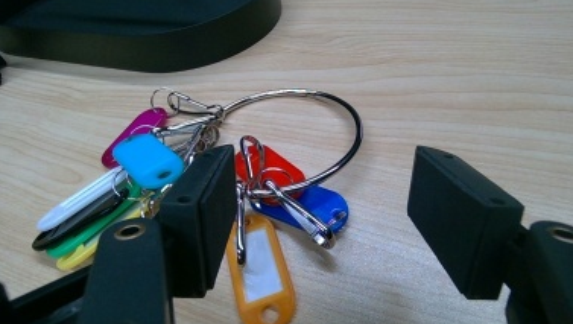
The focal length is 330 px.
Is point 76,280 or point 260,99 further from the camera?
point 260,99

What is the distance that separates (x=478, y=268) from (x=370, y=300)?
56 mm

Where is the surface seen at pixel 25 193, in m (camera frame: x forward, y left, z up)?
(0.179, 0.139, -0.017)

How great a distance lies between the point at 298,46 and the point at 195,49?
0.072 metres

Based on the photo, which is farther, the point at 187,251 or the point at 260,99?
the point at 260,99

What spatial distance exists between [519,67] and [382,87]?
81mm

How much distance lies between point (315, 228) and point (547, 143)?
0.393 ft

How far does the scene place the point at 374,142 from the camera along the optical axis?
0.548ft

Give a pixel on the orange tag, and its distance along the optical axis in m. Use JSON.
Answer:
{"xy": [260, 279], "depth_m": 0.127}

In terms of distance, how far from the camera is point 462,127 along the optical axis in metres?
0.165

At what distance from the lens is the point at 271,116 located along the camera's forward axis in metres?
0.191

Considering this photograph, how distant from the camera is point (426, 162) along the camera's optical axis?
91 mm

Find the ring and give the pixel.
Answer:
[309,142]

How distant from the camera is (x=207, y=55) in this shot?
0.759 feet

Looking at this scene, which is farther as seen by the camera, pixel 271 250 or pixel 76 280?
pixel 271 250

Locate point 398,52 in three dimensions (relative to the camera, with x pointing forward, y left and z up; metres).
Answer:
(0.214, -0.074, 0.072)

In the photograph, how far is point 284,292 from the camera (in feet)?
0.401

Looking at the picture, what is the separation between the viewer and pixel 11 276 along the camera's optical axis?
0.147 metres

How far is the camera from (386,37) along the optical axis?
0.748 ft
